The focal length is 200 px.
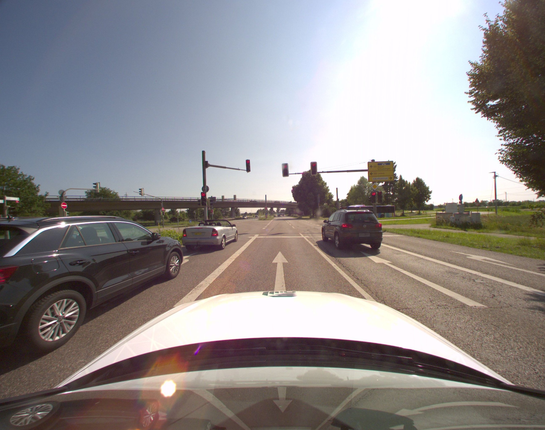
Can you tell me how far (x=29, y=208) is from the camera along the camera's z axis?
35670 millimetres

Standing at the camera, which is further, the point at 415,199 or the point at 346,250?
the point at 415,199

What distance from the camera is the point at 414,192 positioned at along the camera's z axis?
6027cm

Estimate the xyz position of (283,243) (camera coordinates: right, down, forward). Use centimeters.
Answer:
(35, 149, 1024)

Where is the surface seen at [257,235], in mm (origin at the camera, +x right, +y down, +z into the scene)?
(-1352, 1520, 14666)

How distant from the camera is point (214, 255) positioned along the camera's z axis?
7.74 m

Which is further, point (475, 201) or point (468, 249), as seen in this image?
point (475, 201)

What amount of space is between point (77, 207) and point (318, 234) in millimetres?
57841

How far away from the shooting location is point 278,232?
1637cm

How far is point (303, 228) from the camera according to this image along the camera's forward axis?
20.9 meters

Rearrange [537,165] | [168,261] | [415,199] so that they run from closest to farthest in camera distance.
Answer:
1. [168,261]
2. [537,165]
3. [415,199]

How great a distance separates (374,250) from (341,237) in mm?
1440

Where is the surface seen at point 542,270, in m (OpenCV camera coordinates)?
(6.71, 1.42, 5.13)

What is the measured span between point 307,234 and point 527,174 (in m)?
10.8

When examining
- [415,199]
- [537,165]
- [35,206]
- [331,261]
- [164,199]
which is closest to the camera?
[331,261]

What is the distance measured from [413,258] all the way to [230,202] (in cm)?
7140

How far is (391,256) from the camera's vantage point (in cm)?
714

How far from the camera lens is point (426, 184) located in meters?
72.1

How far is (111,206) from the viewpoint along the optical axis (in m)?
50.9

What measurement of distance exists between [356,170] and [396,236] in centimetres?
932

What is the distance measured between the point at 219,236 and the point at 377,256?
6.17 meters

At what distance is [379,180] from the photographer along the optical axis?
20.3 m

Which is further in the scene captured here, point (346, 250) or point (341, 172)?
point (341, 172)
